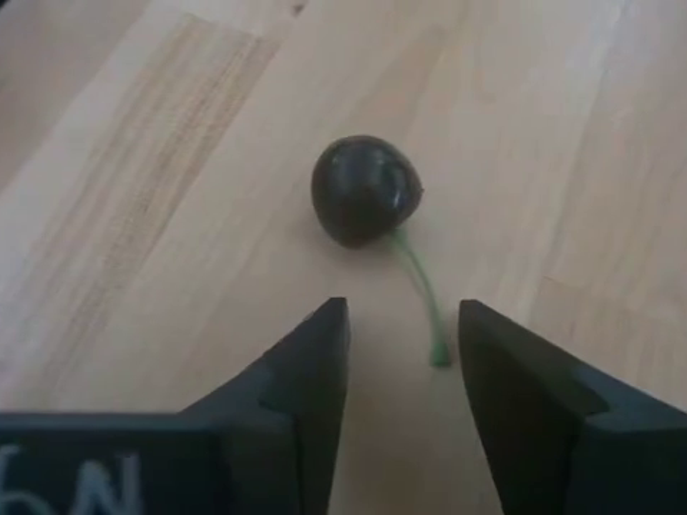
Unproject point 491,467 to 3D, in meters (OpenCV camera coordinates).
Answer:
(0.028, 0.040, 0.087)

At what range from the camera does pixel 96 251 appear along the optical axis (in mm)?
114

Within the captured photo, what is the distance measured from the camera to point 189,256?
4.43 inches

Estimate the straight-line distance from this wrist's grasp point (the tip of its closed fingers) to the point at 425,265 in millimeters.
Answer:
17

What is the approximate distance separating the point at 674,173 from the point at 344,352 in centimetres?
9.8

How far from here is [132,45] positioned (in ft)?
0.450

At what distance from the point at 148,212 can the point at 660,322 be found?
0.125m

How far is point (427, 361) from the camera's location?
10.2 cm

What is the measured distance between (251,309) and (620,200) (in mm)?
95

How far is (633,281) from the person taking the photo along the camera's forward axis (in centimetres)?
10.8

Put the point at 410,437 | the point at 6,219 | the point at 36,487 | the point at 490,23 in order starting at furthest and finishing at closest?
1. the point at 490,23
2. the point at 6,219
3. the point at 410,437
4. the point at 36,487

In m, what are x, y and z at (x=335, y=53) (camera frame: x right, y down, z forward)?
(-0.002, -0.059, 0.134)

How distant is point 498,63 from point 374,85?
0.121ft

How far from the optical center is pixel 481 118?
125mm

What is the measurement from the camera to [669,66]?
131 millimetres

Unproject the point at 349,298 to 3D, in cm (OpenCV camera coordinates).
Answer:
(0.2, 0.9, 10.8)

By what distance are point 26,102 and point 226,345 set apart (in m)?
0.092

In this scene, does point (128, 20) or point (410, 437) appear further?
point (128, 20)

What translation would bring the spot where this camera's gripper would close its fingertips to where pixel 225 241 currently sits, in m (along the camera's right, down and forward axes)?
(-0.042, -0.022, 0.005)

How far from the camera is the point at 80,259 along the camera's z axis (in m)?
0.113

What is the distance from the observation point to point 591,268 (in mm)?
109

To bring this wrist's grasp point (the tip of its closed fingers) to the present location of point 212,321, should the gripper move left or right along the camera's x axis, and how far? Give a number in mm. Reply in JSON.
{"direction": "left", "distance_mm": 44}

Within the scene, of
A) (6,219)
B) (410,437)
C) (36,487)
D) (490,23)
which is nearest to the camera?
(36,487)

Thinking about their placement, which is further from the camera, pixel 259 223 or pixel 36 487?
pixel 259 223

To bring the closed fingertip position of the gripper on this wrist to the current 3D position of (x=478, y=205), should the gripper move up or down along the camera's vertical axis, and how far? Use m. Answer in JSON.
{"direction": "up", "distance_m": 0.031}

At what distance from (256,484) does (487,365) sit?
0.184 ft

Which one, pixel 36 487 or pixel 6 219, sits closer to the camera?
pixel 36 487
